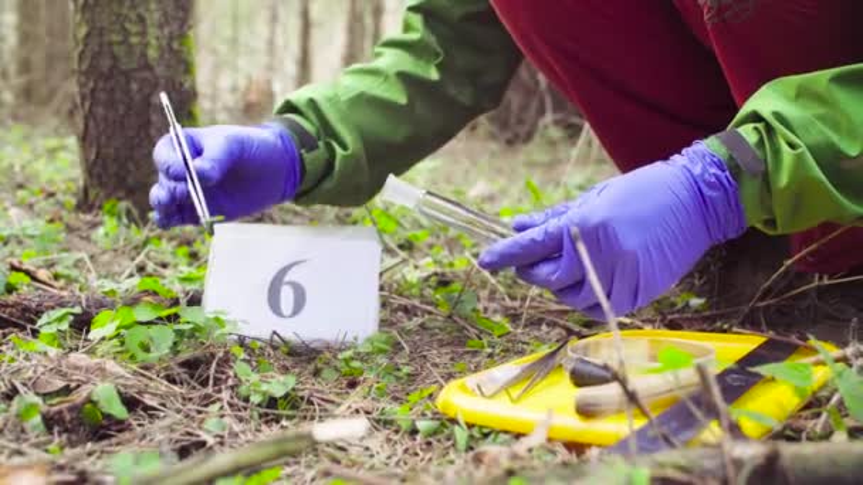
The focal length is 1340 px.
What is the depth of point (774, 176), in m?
0.89
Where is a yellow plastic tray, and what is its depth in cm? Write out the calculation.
Location: (618, 424)
Opposite edges: (444, 413), (828, 376)
Size in the image = sqrt((828 - 444)**2 + (413 - 376)**2) = 386 px
Actual size ~ 23.6 cm
Depth = focal length * actual size / size in the image = 1340 * 23.6 / 386 = 81.9 cm
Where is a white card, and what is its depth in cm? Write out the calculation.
Location: (295, 281)
Opposite edges: (207, 271), (378, 290)
Size in the image = sqrt((378 - 207)**2 + (290 - 271)**2) = 172 px
Actual size ~ 13.2 cm
Depth = focal length * actual size / size in the image = 1340 * 13.2 / 172 = 102.8 cm
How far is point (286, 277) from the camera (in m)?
1.03
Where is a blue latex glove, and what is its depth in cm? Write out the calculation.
Location: (628, 233)
Opposite edges: (483, 267), (735, 193)
Size in the image = sqrt((735 - 483)**2 + (267 - 193)**2) = 263 px
Actual size ~ 18.0 cm
Depth = focal length * actual size / size in the image = 1340 * 18.0 / 263 = 91.7 cm
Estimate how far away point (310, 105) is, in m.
1.15
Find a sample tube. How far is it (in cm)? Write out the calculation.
Location: (444, 210)
Opposite edges: (383, 186), (508, 236)
Size in the image = sqrt((508 - 383)**2 + (236 - 186)**2) = 135 px
Actual size ~ 11.0 cm
Depth = focal length * actual size / size in the image = 1340 * 11.0 / 135 = 109.2 cm
